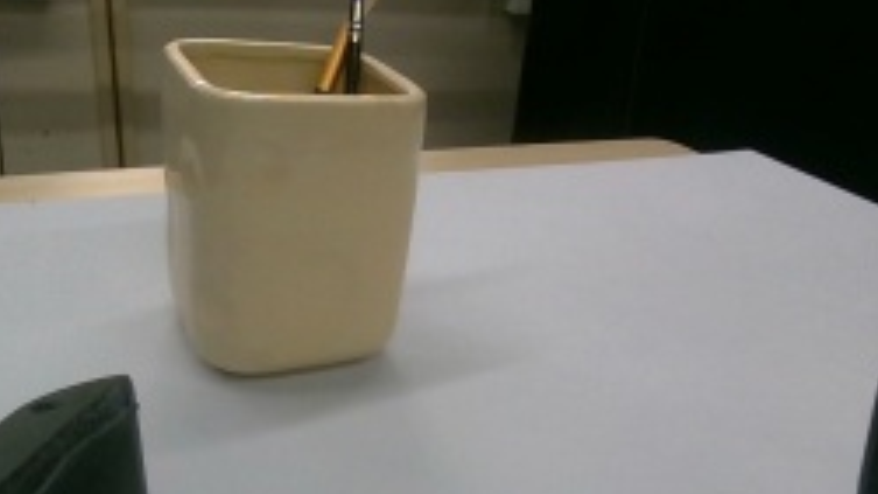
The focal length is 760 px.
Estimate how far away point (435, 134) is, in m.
1.893
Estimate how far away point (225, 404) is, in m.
0.284
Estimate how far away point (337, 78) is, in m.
0.311
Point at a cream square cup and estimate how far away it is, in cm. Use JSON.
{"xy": [292, 159], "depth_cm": 24.8}
